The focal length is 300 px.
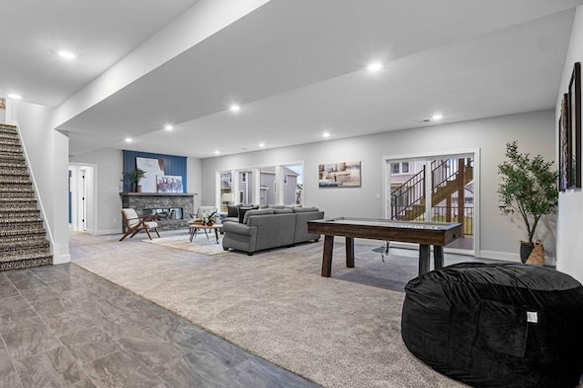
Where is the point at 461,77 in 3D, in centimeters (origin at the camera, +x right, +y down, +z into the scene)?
(208, -142, 378)

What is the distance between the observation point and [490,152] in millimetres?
5628

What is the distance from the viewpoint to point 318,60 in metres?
2.54

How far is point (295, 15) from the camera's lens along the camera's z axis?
1882 mm

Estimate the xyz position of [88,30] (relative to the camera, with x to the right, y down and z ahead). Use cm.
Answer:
(-176, -142, 260)

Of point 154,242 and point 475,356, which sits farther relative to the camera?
point 154,242

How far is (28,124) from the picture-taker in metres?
5.82

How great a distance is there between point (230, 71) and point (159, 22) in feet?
2.23

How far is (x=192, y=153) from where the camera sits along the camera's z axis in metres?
10.3

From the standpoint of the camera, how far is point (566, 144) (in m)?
2.67

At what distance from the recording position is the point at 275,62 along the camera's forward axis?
258 cm

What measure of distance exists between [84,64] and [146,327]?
2879 millimetres

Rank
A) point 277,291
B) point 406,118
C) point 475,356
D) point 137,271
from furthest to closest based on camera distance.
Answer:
point 406,118 > point 137,271 > point 277,291 > point 475,356

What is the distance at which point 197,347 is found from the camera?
2202mm

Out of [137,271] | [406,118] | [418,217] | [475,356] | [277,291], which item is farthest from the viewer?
[418,217]

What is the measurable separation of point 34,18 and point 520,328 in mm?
4040

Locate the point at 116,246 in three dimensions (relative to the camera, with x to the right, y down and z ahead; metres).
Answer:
(-3.84, 1.15, 6.56)

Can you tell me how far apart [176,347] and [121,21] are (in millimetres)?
2622

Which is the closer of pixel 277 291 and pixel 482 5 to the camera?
pixel 482 5

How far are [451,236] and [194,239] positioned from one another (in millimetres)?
5835

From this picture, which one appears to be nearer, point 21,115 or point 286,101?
point 286,101

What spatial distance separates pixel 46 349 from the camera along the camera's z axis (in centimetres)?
214

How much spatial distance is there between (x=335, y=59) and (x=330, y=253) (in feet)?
8.15
